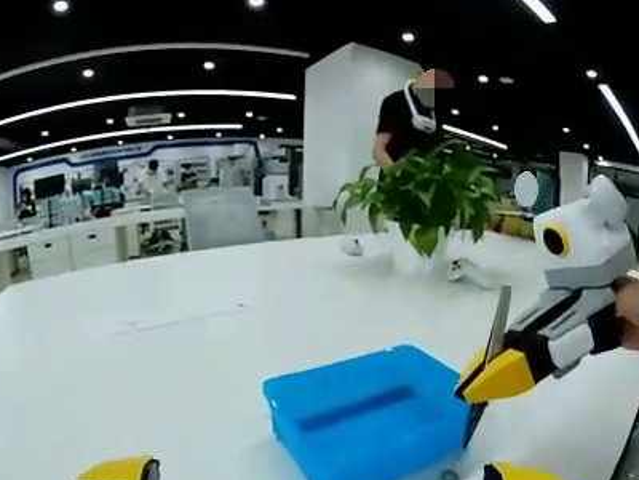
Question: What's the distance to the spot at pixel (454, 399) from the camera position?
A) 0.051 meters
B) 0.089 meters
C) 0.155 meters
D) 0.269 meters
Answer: D) 0.269 meters

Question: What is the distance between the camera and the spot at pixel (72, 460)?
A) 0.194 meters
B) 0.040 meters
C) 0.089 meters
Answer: A) 0.194 meters

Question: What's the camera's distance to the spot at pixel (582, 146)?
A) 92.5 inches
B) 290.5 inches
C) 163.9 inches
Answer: C) 163.9 inches

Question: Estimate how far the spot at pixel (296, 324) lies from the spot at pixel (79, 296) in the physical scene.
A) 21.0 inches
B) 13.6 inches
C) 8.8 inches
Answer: A) 21.0 inches

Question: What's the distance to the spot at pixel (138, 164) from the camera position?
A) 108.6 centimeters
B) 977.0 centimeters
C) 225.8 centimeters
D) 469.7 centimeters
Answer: D) 469.7 centimeters

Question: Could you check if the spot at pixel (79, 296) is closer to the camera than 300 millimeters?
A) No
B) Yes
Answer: A) No

